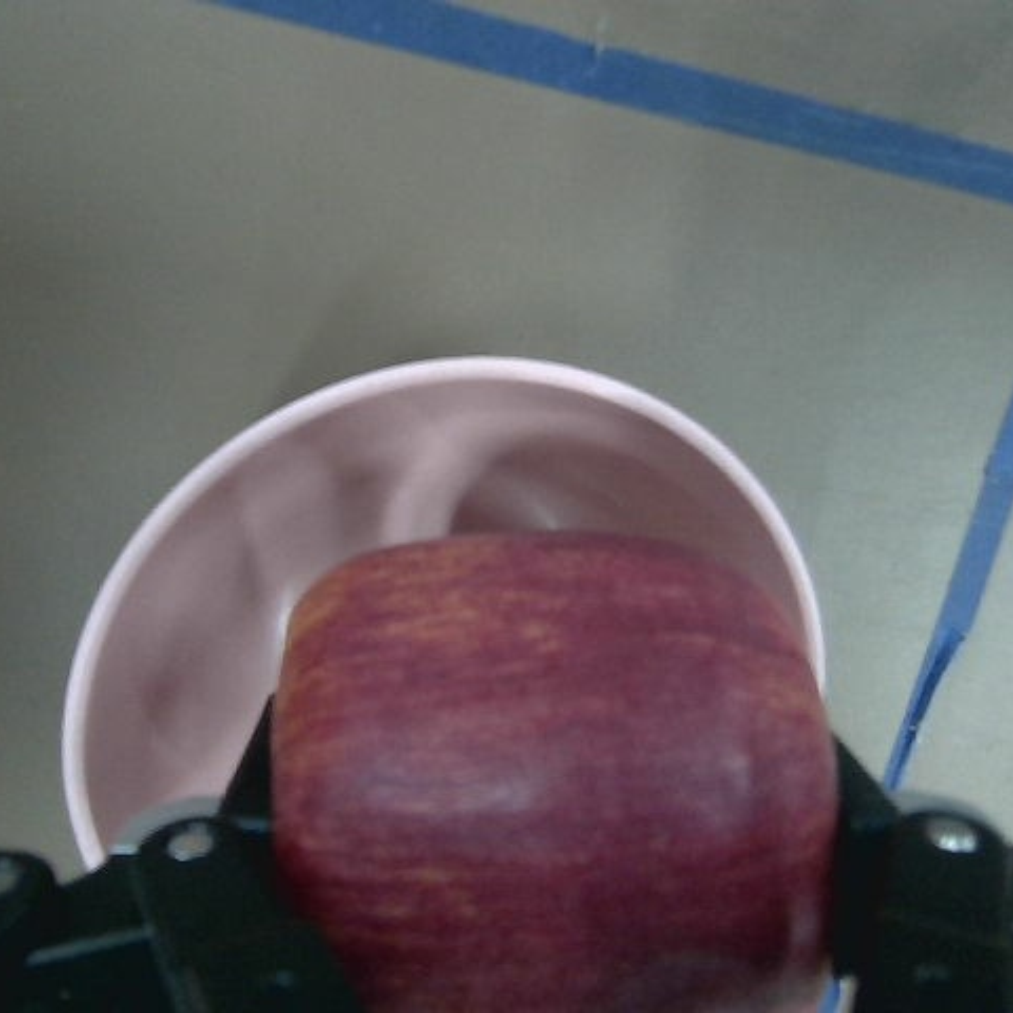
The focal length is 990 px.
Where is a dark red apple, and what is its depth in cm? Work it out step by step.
Pixel: (556, 758)
Opposite edges: (275, 773), (834, 773)
Size in pixels = 834 − 275 = 559 px
Actual size ≈ 6.5 cm
Depth = focal length × actual size / size in pixels = 990 × 6.5 / 559 = 11.5 cm
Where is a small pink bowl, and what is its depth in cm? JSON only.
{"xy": [433, 448], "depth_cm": 18.9}
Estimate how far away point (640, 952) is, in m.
0.104
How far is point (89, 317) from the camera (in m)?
0.180
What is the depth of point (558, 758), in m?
0.107
